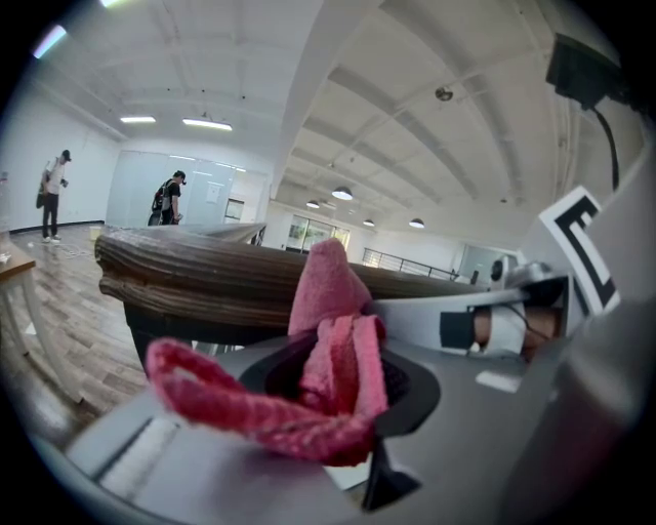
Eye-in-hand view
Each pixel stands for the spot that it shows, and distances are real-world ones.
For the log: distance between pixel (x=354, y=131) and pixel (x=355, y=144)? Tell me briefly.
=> My estimate is 0.33 m.
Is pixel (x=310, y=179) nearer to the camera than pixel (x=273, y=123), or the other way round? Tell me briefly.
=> It's pixel (x=273, y=123).
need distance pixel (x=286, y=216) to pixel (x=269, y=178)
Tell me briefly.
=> Just about 3.28 m.
